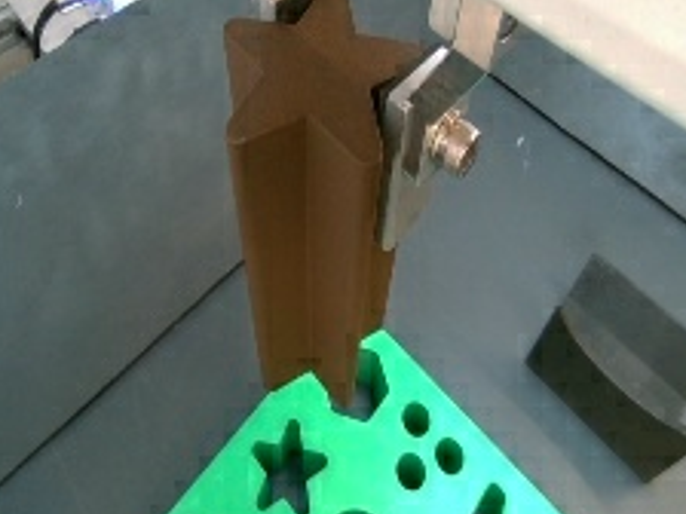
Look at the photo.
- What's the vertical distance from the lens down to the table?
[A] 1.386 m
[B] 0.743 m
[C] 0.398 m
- C
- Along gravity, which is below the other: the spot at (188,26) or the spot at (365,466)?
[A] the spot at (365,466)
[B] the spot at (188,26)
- A
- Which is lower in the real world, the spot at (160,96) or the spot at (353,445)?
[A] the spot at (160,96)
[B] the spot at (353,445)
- B
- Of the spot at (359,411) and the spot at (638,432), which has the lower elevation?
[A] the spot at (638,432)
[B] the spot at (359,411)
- B
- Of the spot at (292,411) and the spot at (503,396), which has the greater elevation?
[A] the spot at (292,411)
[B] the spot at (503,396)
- A
